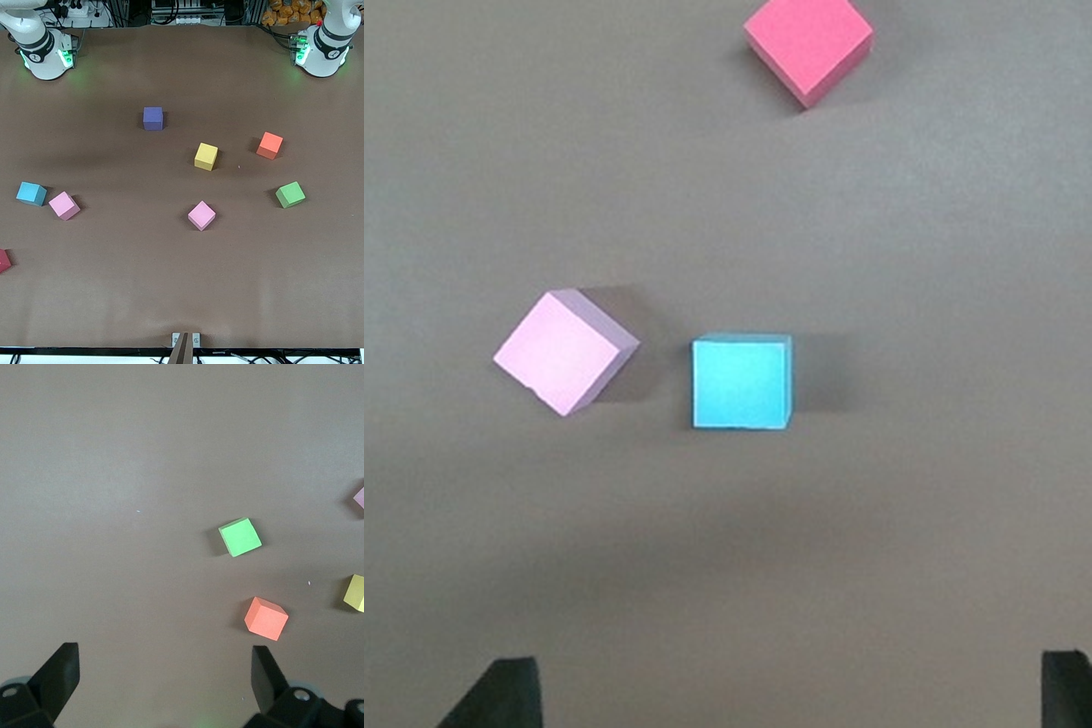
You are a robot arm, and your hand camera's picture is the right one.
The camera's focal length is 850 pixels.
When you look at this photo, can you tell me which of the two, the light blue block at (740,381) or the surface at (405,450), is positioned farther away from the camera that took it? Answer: surface at (405,450)
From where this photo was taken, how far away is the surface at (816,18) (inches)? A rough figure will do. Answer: 21
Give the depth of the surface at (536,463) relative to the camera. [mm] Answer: 663
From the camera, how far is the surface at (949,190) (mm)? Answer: 590
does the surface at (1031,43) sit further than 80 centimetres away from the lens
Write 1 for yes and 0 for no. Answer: 0
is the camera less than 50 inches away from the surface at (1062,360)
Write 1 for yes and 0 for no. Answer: 1
